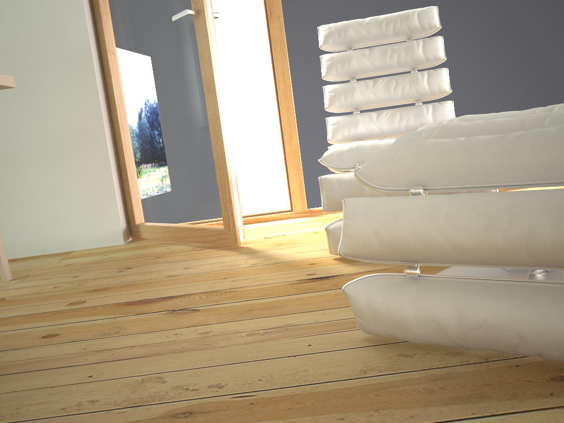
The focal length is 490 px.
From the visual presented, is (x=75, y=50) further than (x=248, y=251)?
Yes

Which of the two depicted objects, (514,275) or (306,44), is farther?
(306,44)

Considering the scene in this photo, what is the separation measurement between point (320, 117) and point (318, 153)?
0.20m

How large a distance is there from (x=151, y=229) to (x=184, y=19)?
1088 millimetres

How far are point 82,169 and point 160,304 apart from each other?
1.42m

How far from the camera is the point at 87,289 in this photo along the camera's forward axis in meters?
1.76

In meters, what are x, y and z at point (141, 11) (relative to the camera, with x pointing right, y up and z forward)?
(-0.67, 0.88, 2.33)

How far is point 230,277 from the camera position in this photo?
5.45ft

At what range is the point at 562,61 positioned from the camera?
2.70 m

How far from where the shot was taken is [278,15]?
2642 mm

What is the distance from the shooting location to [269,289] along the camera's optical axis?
1464 mm

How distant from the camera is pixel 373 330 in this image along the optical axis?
3.18 ft

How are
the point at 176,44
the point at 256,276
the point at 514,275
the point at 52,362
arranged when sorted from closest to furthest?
the point at 514,275
the point at 52,362
the point at 256,276
the point at 176,44

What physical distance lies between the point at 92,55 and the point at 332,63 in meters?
1.25

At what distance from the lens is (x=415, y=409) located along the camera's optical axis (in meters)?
0.75

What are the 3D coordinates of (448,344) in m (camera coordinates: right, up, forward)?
(0.30, -0.27, 0.89)

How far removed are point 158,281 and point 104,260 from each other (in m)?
0.64

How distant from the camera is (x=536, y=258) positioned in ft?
2.54

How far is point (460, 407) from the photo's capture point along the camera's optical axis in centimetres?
74

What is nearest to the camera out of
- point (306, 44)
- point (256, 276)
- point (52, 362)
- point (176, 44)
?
point (52, 362)

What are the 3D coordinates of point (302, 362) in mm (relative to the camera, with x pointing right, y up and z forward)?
(41, -325, 957)

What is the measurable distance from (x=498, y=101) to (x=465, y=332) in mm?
2207

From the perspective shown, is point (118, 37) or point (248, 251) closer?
point (248, 251)
